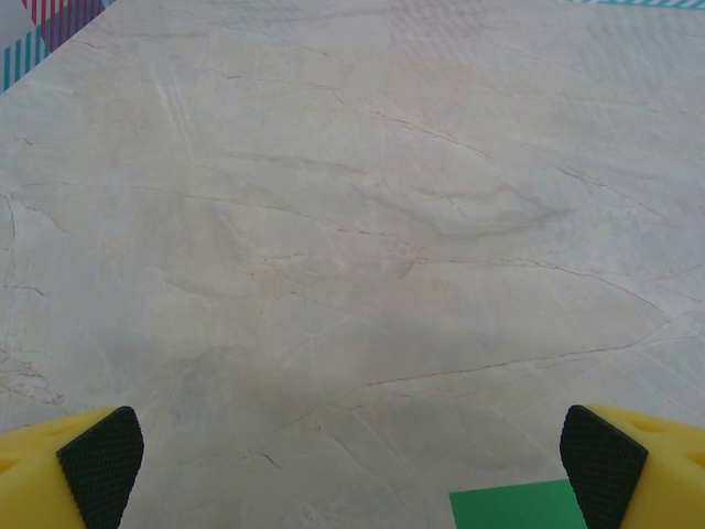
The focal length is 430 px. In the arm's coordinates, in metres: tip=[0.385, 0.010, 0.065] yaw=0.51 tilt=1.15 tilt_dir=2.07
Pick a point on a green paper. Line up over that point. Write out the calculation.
Green paper: at (534, 506)
Going straight down, the gripper lands at: (346, 484)
Error right in the picture ≈ 0.056 m
Error up in the picture ≈ -0.007 m
Picture right, in the arm's axes = (cos(yaw), sin(yaw)) = (cos(0.51), sin(0.51)) = (0.873, 0.488)
Picture up, in the arm's axes = (-sin(yaw), cos(yaw)) = (-0.488, 0.873)
Move = error right * picture right + error up * picture up = 0.056 * (0.873, 0.488) + (-0.007) * (-0.488, 0.873) = (0.052, 0.021) m
New position = tip + move = (0.385, 0.010) + (0.052, 0.021) = (0.437, 0.031) m
Distance to move = sqrt(0.052^2 + 0.021^2) = 0.056 m
Lined up to begin with (within 0.02 m)? 0.056 >= 0.02, so no
